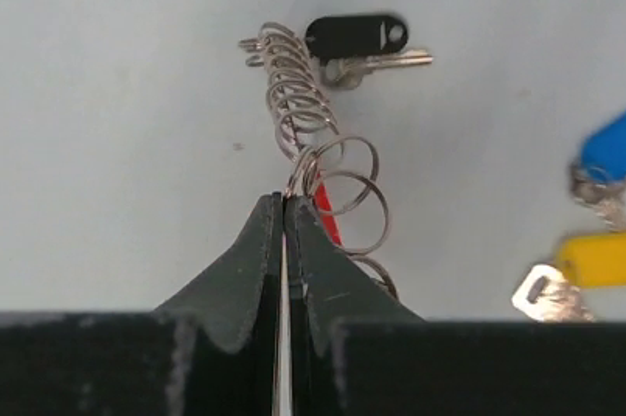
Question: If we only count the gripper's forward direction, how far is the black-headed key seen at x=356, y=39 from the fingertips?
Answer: The black-headed key seen at x=356, y=39 is 14 centimeters ahead.

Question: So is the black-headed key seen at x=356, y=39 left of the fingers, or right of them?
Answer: The answer is right.

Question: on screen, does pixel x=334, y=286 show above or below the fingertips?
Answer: In the picture, pixel x=334, y=286 is below the fingertips.

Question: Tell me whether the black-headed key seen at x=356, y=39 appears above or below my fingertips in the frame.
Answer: In the frame, the black-headed key seen at x=356, y=39 is above the fingertips.

